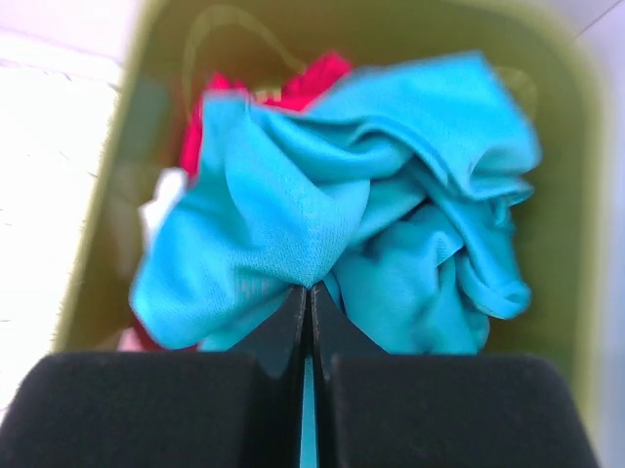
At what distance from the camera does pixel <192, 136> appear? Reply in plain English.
Maybe 26.7 cm.
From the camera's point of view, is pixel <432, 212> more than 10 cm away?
Yes
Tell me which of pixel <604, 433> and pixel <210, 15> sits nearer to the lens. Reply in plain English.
It looks like pixel <604, 433> is nearer.
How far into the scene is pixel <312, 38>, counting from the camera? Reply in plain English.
Close to 27.6 cm.
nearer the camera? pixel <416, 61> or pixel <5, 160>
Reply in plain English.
The closer one is pixel <416, 61>.
